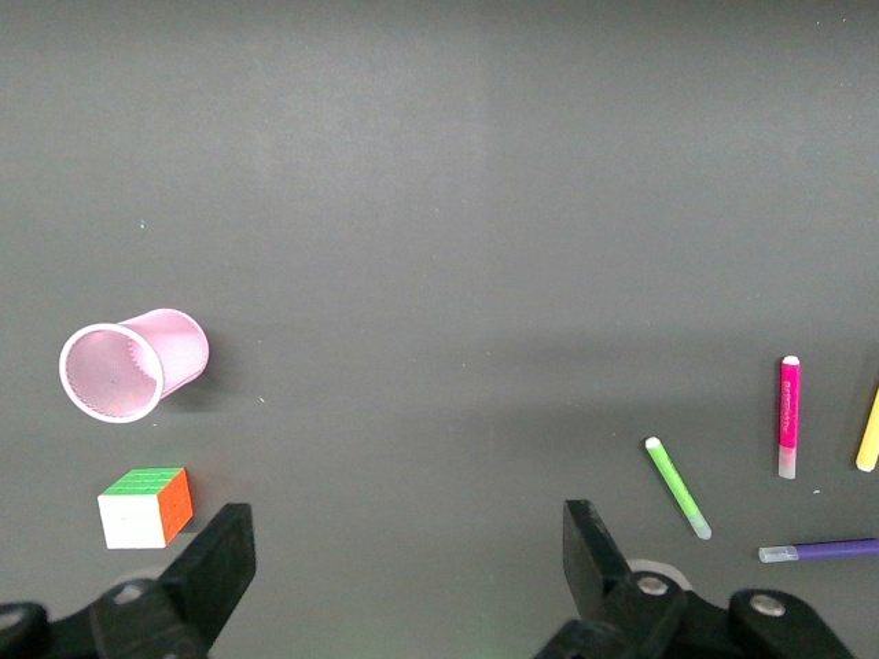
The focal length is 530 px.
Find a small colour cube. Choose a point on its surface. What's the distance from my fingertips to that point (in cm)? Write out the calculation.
Where the fingertips would meet: pixel (410, 536), depth ≈ 16.4 cm
Small colour cube: pixel (146, 505), depth ≈ 52.5 cm
Ahead = object depth - fingertip depth = 52.5 - 16.4 = 36.1 cm
Right of the fingertips ≈ -28.5 cm
Down from the fingertips ≈ 10.7 cm
Straight-line distance = √(ahead² + right² + down²) = √(36.1² + (-28.5)² + 10.7²) = 47.2 cm
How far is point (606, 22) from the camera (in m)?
0.468
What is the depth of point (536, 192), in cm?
50.4
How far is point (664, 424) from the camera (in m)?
0.555
